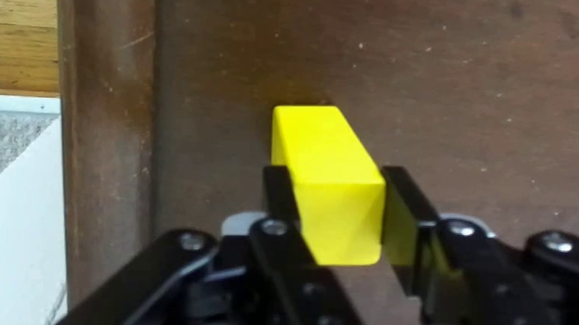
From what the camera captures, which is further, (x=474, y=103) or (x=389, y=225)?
(x=474, y=103)

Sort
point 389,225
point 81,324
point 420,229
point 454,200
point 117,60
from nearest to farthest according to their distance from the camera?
point 81,324
point 420,229
point 389,225
point 117,60
point 454,200

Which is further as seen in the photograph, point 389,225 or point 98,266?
point 98,266

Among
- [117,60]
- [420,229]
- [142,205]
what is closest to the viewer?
[420,229]

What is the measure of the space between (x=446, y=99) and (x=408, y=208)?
0.119 m

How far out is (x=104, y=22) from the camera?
0.654 feet

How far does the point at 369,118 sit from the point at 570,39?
0.288 ft

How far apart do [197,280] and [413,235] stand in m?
0.054

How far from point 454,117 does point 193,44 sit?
0.117 metres

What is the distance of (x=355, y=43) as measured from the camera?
0.774 feet

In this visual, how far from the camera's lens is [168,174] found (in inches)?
9.72

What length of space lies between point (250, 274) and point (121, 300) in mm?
29

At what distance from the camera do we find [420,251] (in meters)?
0.137

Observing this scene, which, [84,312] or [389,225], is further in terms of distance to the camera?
[389,225]

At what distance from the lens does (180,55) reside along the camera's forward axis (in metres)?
0.228

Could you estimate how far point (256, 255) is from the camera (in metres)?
0.117

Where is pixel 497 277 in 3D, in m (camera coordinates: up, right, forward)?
(-0.020, 0.036, 0.106)

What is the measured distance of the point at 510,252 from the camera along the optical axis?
0.131m

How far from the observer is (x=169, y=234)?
12.0 centimetres

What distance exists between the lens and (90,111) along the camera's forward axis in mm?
211

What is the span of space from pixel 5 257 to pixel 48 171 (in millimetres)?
162

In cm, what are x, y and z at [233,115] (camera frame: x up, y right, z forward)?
(2.0, -2.4, 24.1)

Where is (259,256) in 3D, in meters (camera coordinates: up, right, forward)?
(-0.019, -0.006, 0.116)
